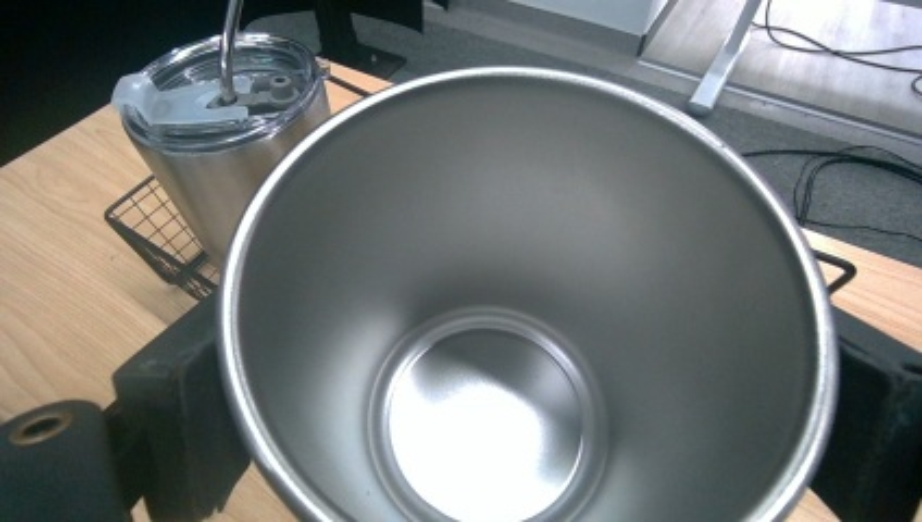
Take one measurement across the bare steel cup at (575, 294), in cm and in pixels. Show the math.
Actual span ≈ 8.2 cm
Endpoints: (222, 294), (827, 294)
Span in the image = 827 − 222 = 605 px
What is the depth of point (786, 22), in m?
1.759
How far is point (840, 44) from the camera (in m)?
1.666
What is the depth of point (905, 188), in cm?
127.9
